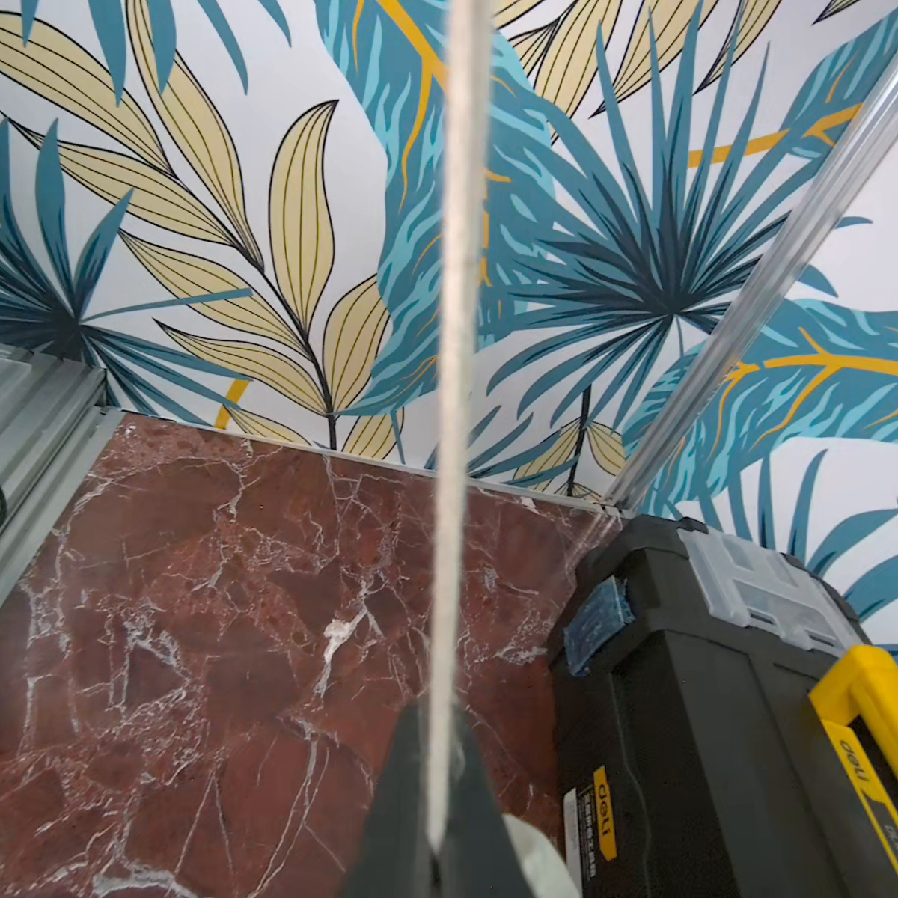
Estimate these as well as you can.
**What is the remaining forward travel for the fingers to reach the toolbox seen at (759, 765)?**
10.6 cm forward.

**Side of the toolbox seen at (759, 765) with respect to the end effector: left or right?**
Should be right.

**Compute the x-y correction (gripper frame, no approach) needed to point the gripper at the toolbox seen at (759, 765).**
The gripper should go 17.2 cm right and 17.3 cm down.

